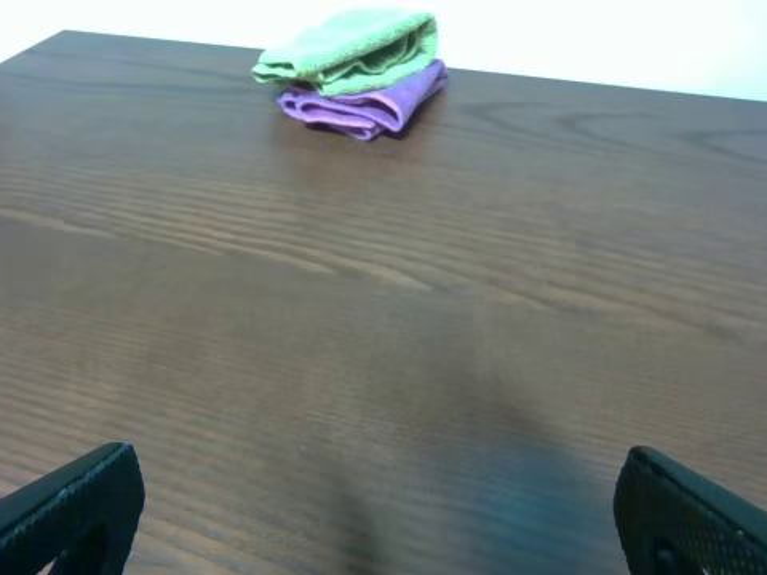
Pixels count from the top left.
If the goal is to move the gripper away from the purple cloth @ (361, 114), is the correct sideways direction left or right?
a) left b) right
b
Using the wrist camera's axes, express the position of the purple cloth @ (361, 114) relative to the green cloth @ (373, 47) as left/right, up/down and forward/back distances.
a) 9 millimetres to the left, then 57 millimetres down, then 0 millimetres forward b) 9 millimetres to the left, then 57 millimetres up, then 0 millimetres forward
a
